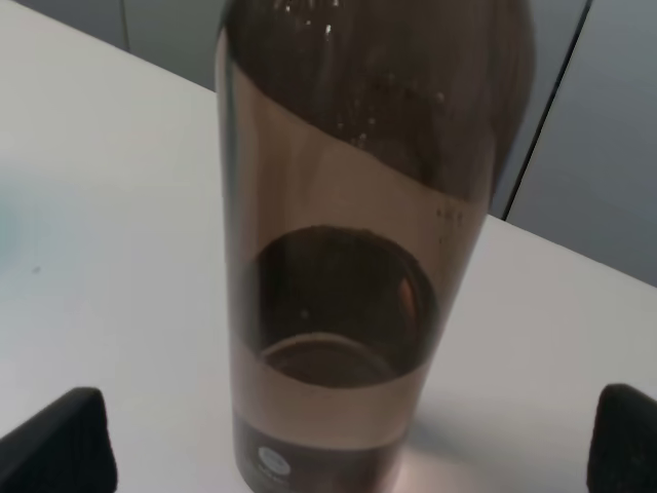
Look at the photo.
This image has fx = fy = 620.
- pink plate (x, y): No pink plate visible
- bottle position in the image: <353, 236>
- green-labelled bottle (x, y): Not in the image
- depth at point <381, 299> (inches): 6
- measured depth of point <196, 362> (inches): 11
